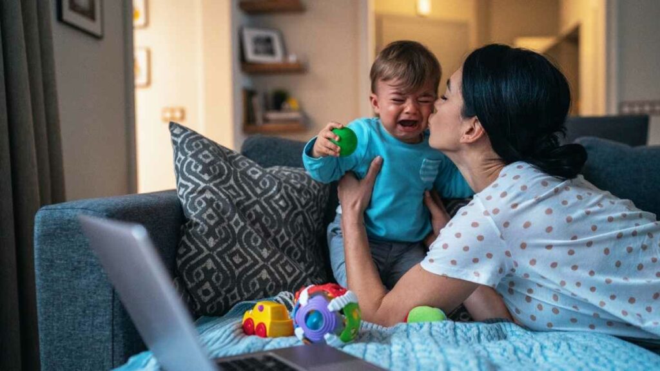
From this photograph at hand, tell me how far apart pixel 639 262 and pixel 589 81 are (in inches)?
173

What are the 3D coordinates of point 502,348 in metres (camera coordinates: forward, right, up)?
(1.10, 0.31, -0.29)

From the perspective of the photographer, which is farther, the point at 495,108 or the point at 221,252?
the point at 221,252

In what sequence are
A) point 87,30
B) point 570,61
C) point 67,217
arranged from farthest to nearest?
point 570,61 > point 87,30 > point 67,217

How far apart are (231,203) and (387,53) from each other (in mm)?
612

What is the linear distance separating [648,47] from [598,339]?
4.12 meters

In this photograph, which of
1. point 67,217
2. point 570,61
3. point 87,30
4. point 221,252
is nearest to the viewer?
point 67,217

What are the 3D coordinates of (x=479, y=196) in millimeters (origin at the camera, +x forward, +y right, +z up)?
(1204, 293, -22)

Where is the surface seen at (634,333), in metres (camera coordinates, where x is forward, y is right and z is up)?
(1.17, 0.58, -0.28)

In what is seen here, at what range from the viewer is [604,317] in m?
1.17

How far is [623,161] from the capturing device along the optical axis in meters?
1.80

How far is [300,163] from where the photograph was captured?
6.48 ft

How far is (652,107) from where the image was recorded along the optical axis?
4543 millimetres

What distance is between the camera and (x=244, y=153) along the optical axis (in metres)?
1.98

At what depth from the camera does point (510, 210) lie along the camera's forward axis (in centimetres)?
115

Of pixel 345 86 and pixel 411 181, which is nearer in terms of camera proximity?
pixel 411 181

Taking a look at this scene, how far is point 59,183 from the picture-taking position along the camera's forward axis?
2166 mm

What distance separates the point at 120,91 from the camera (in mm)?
3035

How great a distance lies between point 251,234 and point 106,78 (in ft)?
5.63

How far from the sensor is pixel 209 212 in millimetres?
1480

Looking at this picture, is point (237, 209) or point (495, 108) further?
point (237, 209)

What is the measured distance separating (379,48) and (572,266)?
16.1ft

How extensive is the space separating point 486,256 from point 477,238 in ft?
0.13
